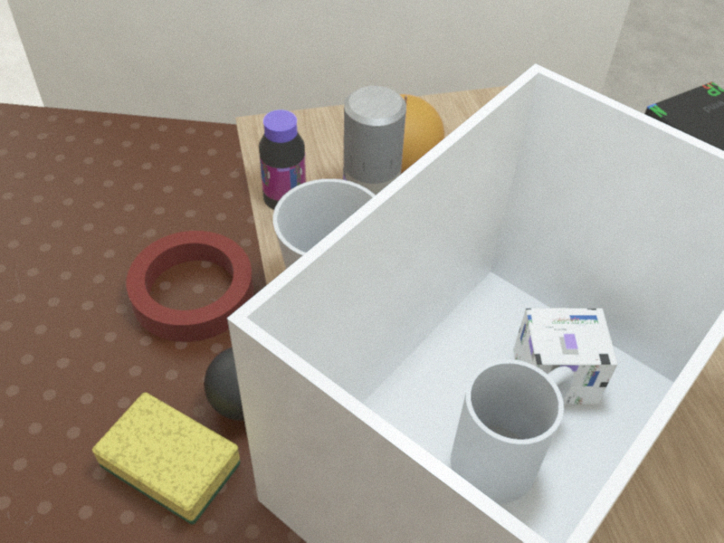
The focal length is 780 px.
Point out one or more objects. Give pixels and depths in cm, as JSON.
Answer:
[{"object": "can", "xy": [373, 137], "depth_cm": 65.6}, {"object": "sponge", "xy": [167, 457], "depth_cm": 56.1}, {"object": "box", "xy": [569, 348], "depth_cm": 59.1}]

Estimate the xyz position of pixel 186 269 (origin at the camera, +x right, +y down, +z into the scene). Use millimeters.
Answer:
(-159, -2, 711)

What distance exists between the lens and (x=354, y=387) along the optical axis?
23.12 inches

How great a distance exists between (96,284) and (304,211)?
20.2 centimetres

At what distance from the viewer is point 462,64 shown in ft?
3.426

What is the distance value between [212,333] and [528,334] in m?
0.261

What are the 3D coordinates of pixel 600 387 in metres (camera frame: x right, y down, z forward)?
(0.185, 0.090, 0.608)

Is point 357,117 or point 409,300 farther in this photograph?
point 357,117

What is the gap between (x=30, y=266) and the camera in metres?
0.708

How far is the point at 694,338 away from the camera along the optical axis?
600mm

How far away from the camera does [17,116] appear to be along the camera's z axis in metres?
0.844

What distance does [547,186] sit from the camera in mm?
608

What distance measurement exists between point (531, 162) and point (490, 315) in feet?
0.481

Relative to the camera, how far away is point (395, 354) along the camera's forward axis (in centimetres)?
62.2

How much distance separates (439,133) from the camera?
757 mm

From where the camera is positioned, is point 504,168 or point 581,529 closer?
point 581,529

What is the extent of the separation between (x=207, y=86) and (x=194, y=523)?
0.721 meters
